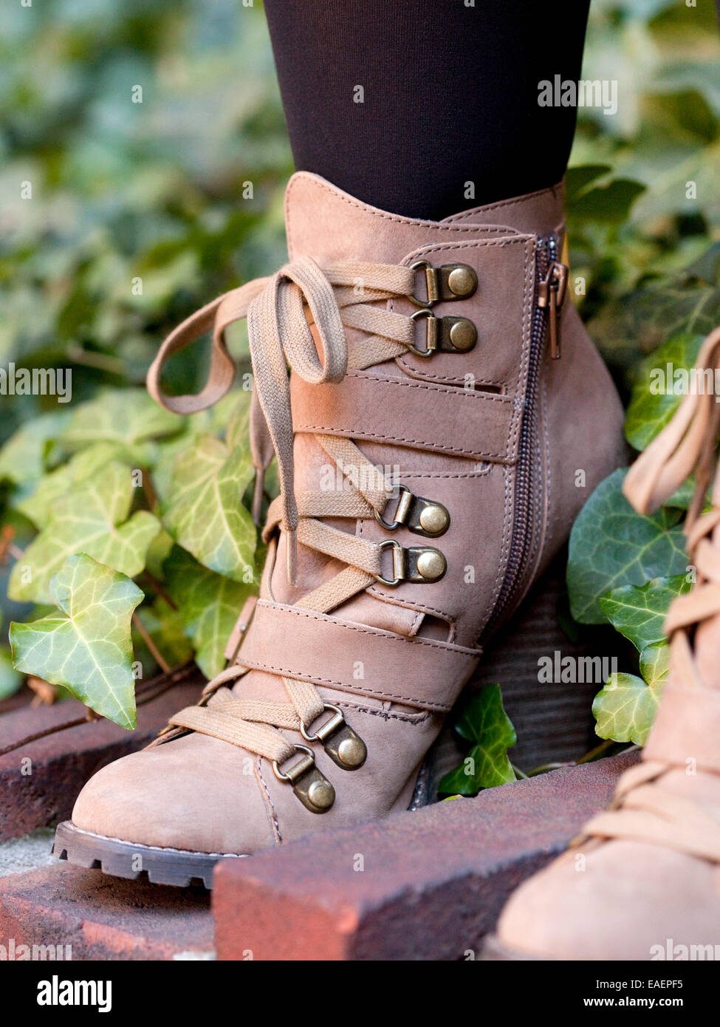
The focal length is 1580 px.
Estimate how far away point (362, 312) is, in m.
0.481
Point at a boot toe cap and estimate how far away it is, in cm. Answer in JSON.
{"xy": [179, 798], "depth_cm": 44.2}
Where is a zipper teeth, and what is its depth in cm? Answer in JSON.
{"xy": [526, 442], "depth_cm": 50.2}
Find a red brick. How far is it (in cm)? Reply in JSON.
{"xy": [404, 875], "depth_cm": 38.2}
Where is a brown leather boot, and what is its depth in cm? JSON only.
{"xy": [369, 516], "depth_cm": 48.1}
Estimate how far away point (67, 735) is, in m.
0.574
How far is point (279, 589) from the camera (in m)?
0.489
